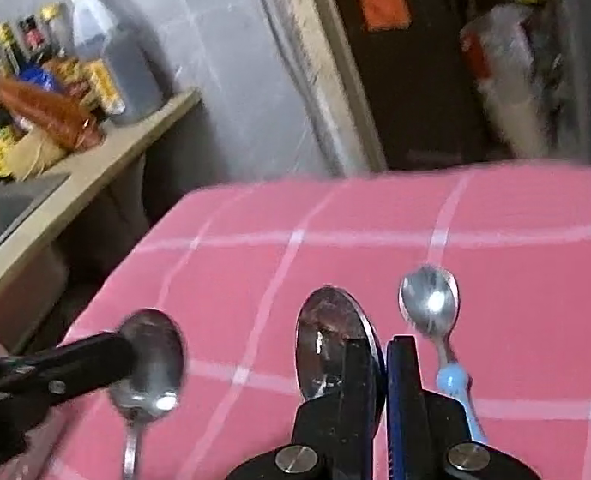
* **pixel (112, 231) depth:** 972 millimetres
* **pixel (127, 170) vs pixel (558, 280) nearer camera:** pixel (558, 280)
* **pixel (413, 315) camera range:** 276 millimetres
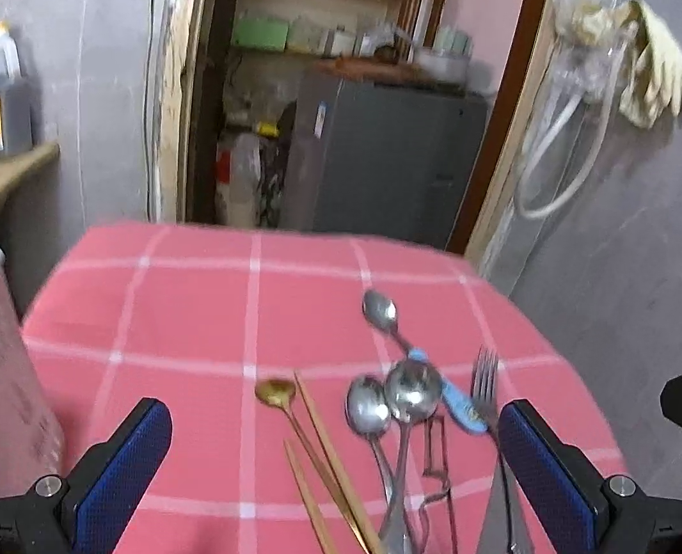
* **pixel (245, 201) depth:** 1626 millimetres
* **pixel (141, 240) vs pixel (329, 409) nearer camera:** pixel (329, 409)
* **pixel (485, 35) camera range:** 1134 millimetres
